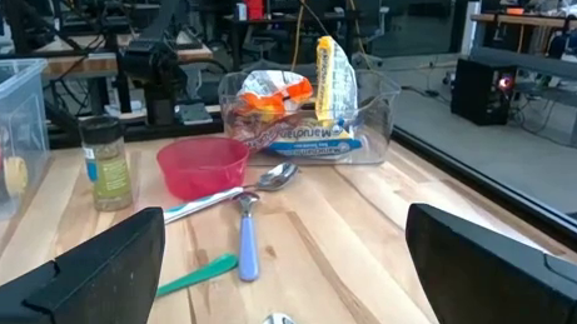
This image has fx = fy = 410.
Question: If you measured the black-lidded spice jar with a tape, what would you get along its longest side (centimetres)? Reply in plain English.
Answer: Estimated 10.8 centimeters.

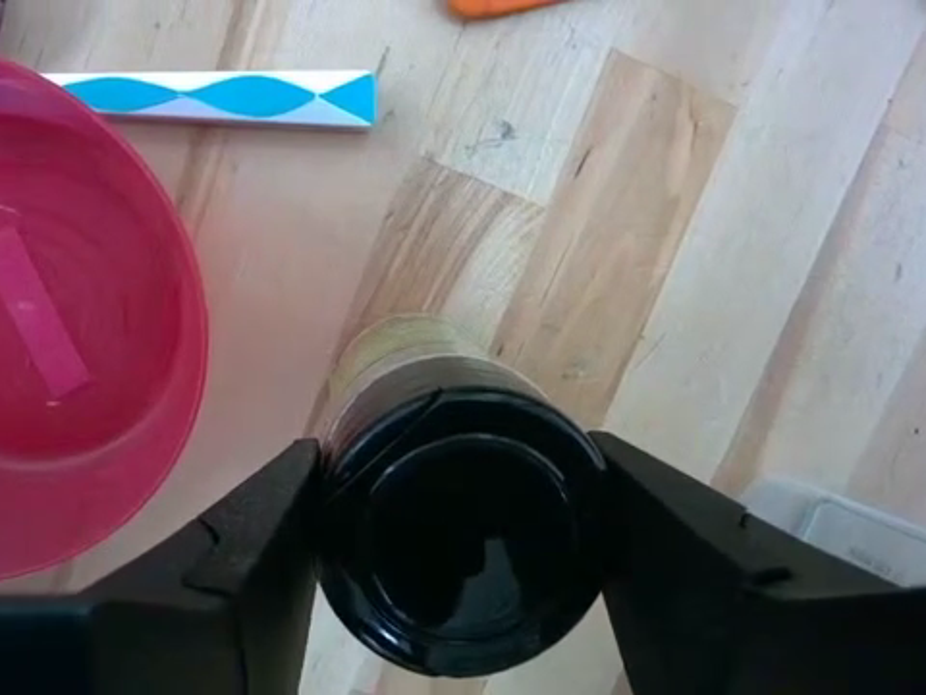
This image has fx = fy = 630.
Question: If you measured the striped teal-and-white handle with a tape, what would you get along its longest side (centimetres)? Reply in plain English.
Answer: Estimated 7.4 centimeters.

